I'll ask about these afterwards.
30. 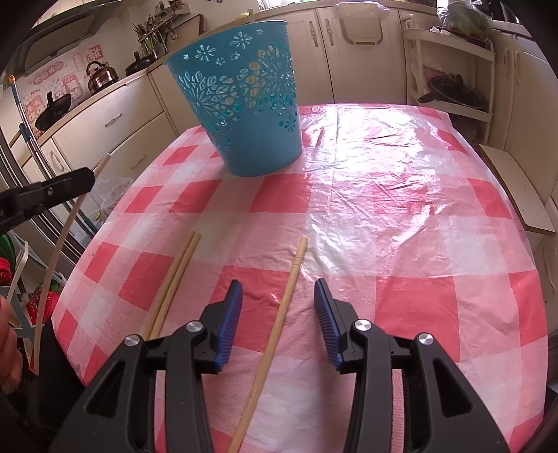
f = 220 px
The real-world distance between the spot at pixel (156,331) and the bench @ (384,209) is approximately 204mm.
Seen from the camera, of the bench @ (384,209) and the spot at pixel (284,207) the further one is the spot at pixel (284,207).
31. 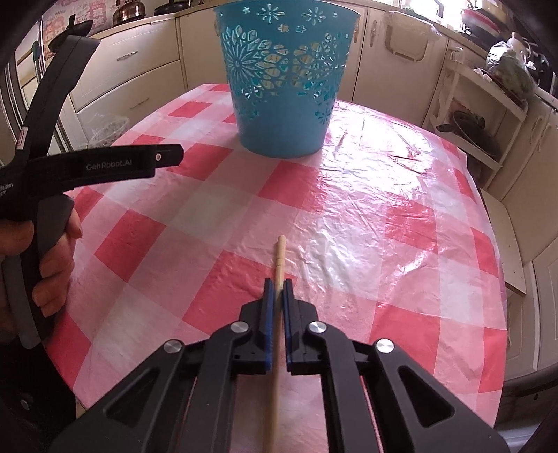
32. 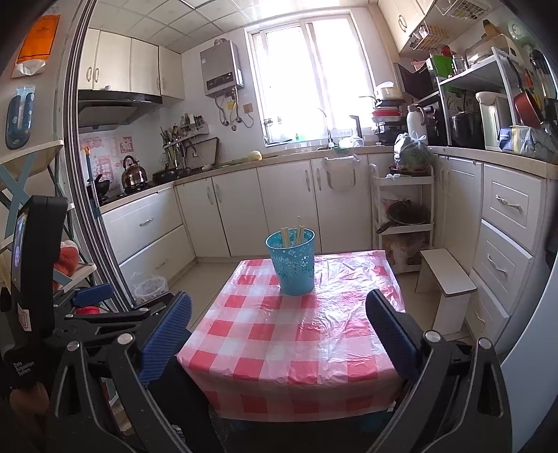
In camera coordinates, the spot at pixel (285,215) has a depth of 1499mm.
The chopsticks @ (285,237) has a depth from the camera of 627mm.
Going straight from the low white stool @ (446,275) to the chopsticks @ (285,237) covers 732mm.
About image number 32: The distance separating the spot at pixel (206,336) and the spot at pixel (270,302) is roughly 203mm.
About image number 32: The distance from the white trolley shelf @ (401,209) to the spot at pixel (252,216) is 1036mm.
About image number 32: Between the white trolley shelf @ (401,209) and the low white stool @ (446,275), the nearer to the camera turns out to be the low white stool.
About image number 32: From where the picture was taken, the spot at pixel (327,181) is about 1338mm away.
